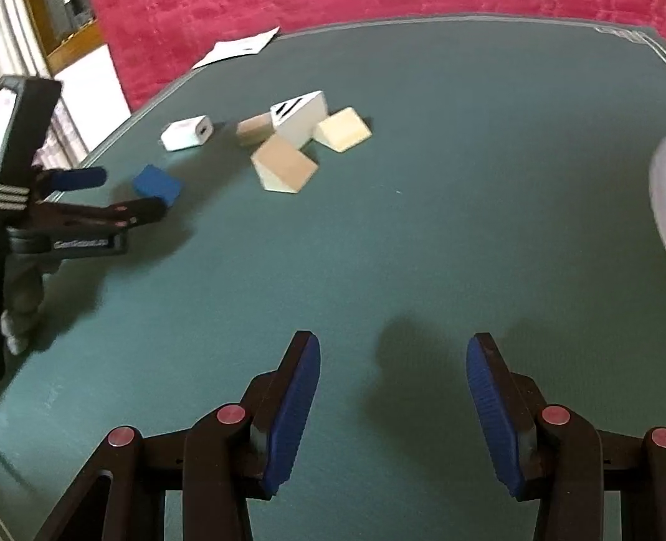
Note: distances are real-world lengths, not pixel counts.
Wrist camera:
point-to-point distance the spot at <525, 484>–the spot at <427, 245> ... 14.1 centimeters
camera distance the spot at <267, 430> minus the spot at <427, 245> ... -11.4 centimeters
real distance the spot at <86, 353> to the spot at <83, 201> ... 23.0 centimeters
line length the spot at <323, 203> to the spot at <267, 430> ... 17.5 centimeters
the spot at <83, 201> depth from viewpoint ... 35.7 centimeters
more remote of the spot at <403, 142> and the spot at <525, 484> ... the spot at <403, 142>
